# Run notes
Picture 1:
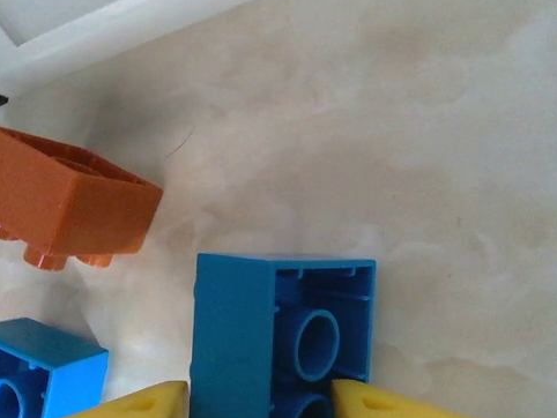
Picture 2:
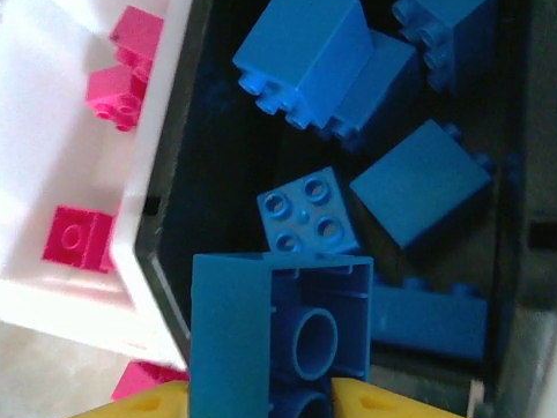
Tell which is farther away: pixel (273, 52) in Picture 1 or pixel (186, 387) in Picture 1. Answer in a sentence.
Pixel (273, 52) in Picture 1 is deeper.
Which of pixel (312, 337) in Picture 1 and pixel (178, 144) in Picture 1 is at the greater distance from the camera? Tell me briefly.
Pixel (178, 144) in Picture 1.
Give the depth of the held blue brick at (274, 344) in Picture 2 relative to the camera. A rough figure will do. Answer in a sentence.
It's about 79 mm away.
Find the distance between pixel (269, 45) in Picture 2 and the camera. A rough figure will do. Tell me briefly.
Somewhere near 166 mm.
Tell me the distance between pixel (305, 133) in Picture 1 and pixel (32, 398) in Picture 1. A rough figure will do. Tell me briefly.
Around 92 mm, point to point.
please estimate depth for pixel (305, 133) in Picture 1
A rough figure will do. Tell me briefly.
109 mm from the camera.
